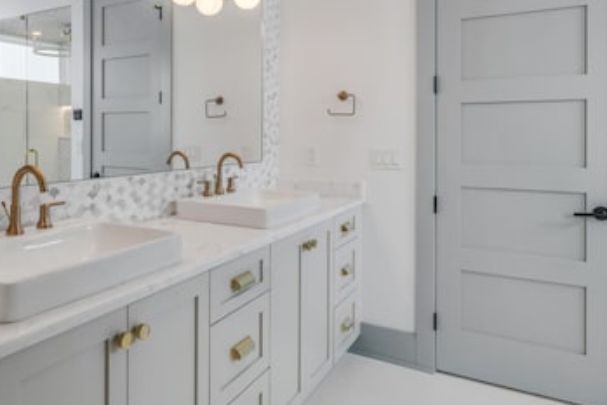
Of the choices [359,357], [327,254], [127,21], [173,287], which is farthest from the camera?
[359,357]

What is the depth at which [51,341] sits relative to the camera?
88 cm

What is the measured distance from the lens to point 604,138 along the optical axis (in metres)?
2.32

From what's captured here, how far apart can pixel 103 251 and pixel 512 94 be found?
2021mm

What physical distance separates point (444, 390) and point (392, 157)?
1166mm

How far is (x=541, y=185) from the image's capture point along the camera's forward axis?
2.44m

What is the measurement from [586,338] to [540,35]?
1.40 meters

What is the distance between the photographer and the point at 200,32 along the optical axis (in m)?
2.17

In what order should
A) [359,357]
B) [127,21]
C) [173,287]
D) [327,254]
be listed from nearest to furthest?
[173,287]
[127,21]
[327,254]
[359,357]

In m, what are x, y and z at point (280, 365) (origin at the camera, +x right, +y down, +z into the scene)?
(-0.10, 0.60, 1.88)

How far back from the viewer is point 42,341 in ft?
2.83

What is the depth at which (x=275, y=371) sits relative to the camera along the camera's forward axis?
184 cm

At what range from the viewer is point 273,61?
2.80 m

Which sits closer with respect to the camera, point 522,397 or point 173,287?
point 173,287

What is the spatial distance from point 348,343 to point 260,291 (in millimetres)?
1079

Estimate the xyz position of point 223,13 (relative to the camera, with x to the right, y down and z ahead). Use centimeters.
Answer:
(-42, -99, 231)

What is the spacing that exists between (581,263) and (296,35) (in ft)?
6.04

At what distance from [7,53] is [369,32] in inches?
75.4

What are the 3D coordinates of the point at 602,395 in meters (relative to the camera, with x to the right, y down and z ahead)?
(1.28, 0.82, 2.47)

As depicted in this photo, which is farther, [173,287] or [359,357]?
[359,357]

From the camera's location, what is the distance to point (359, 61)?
8.78ft

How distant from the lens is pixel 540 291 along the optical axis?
2.52m

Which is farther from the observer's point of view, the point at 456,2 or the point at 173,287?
the point at 456,2
